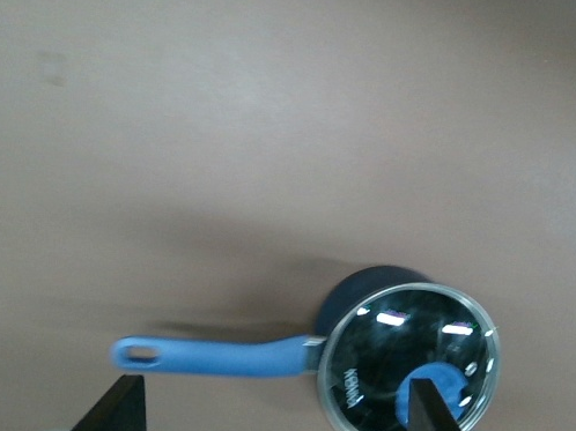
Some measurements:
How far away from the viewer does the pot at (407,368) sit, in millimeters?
about 425 millimeters
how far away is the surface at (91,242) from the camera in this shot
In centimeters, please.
about 45.4 centimeters
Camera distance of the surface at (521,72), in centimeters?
about 46.3 centimeters
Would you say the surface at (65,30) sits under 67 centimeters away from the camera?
yes
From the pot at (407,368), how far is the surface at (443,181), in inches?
about 7.7 inches
